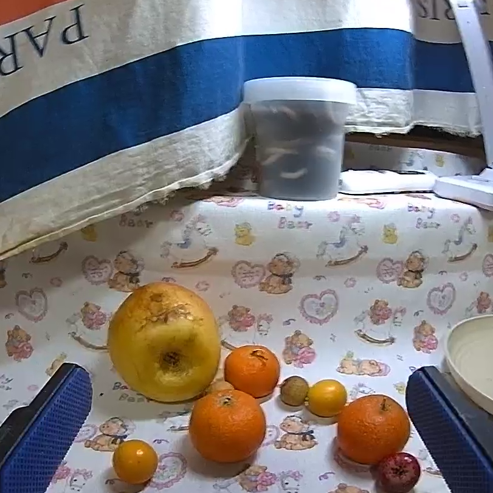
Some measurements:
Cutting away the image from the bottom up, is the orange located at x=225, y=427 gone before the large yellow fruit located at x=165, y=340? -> yes
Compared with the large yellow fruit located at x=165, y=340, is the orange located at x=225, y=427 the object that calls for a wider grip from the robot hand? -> no
